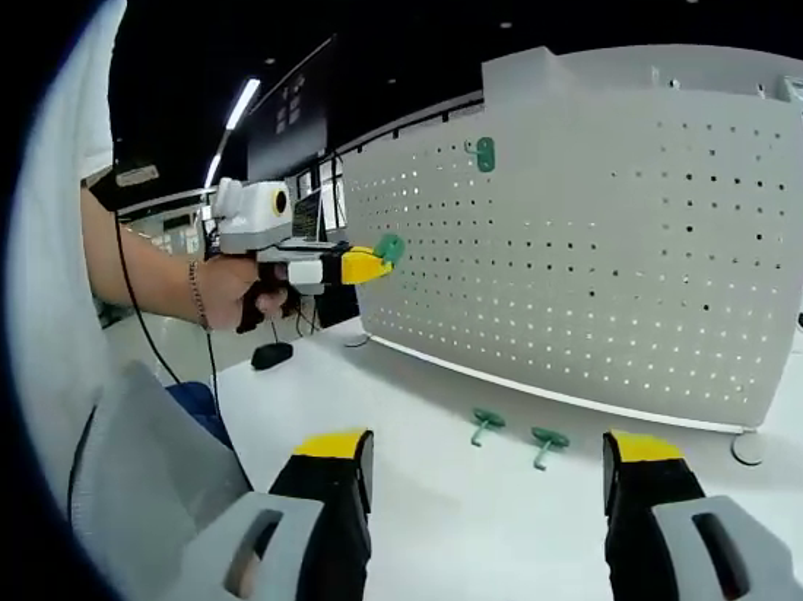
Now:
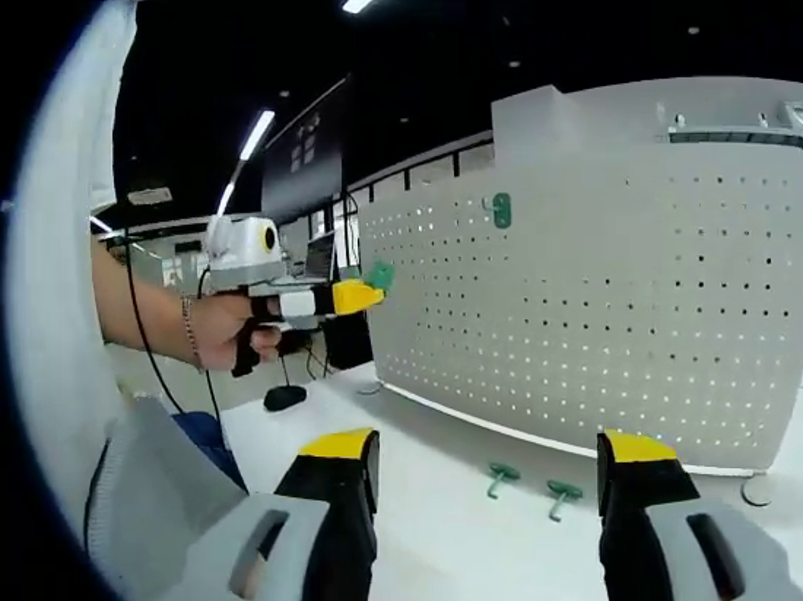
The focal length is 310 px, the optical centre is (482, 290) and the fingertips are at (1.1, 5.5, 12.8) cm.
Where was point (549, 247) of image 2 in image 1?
[534, 190]
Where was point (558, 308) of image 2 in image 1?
[543, 251]
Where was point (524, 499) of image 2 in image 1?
[509, 447]
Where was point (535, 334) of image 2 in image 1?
[519, 278]
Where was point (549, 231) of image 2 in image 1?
[534, 173]
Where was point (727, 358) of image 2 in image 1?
[717, 306]
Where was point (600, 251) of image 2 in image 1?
[588, 193]
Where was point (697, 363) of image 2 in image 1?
[685, 310]
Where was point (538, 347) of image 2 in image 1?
[522, 292]
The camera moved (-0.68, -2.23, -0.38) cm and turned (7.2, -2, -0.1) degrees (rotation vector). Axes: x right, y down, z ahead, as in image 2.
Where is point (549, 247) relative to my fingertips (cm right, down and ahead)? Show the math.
In image 1: (534, 190)
Lens distortion: too large to triangulate
Depth ≈ 35.2 cm
Right of the camera ≈ 7.8 cm
Down from the camera ≈ -5.0 cm
Offset = (right, down, depth) − fingertips = (7.8, -5.0, 35.2) − (1.1, 5.5, 12.8) = (6.7, -10.5, 22.4) cm
Between the fingers? no
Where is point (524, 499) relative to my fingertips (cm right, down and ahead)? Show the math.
In image 1: (509, 447)
Lens distortion: too large to triangulate
Depth ≈ 28.9 cm
Right of the camera ≈ 4.7 cm
Down from the camera ≈ 23.7 cm
Offset = (right, down, depth) − fingertips = (4.7, 23.7, 28.9) − (1.1, 5.5, 12.8) = (3.6, 18.2, 16.1) cm
Between the fingers? no
